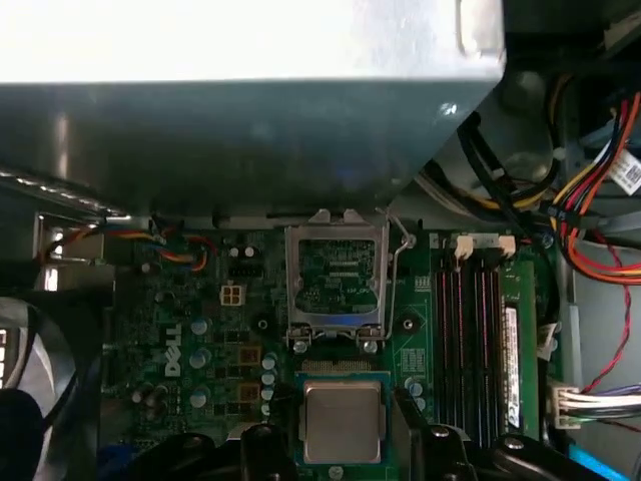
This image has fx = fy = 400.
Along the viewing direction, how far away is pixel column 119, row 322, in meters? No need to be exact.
Around 0.21 meters
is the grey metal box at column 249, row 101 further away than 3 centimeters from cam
Yes
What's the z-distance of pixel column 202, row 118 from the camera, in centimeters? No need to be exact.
Around 9 centimeters
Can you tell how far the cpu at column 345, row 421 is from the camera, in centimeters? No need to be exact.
Around 15 centimeters
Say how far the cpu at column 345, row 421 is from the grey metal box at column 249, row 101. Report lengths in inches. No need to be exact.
Around 5 inches
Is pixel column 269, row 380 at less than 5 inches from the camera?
No
